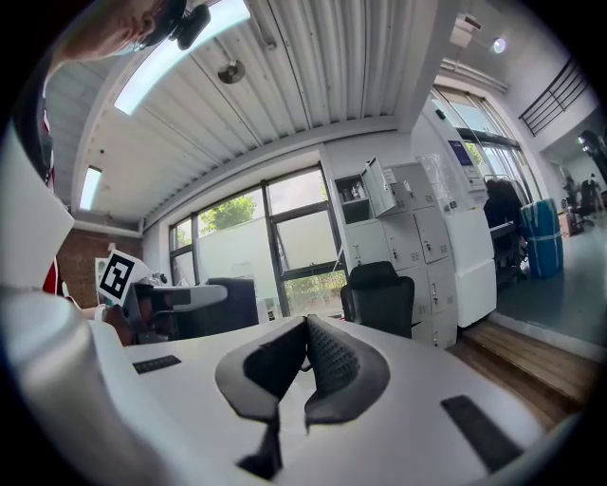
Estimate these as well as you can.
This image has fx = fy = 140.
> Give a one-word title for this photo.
Workspace
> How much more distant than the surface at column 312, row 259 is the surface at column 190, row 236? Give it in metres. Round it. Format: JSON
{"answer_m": 0.5}
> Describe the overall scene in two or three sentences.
A fisheye view shows a bright indoor workspace with a white table, large windows and a ribbed white ceiling with strip lights. Dark gripper jaws are in the foreground, and a person leans in at the upper left. Grey lockers, a black chair and a blue cylindrical object are farther back.
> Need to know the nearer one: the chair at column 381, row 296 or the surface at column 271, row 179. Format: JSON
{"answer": "chair at column 381, row 296"}
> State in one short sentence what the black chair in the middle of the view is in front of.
The black chair is in front of the grey lockers.
